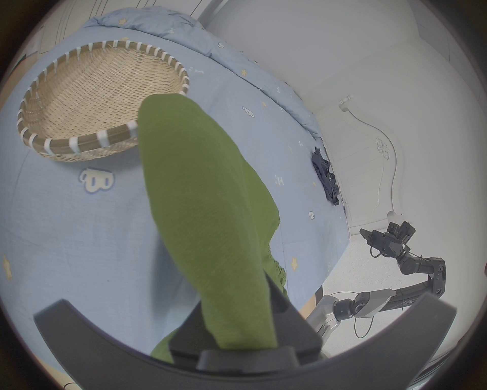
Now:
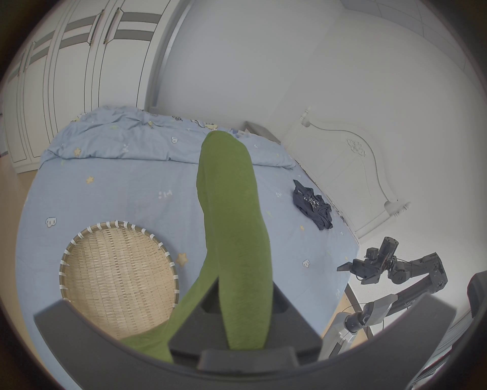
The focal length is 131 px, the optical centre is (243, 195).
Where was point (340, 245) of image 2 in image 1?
[338, 226]
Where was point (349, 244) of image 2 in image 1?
[344, 233]
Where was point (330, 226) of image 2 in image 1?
[336, 202]
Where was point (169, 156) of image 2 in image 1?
[211, 52]
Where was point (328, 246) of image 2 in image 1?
[330, 218]
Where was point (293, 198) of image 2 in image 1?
[312, 156]
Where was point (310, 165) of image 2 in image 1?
[332, 147]
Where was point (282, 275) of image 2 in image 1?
[290, 208]
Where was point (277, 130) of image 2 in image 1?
[312, 104]
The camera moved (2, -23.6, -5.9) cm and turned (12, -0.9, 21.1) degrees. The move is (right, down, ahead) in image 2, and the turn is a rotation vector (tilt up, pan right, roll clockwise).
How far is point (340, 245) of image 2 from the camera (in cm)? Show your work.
Same point in image 1: (338, 226)
Lens distortion: too large to triangulate
Depth by eye ≈ 75.0 cm
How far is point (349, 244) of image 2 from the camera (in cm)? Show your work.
Same point in image 1: (344, 233)
Lens distortion: too large to triangulate
Depth by eye ≈ 83.2 cm
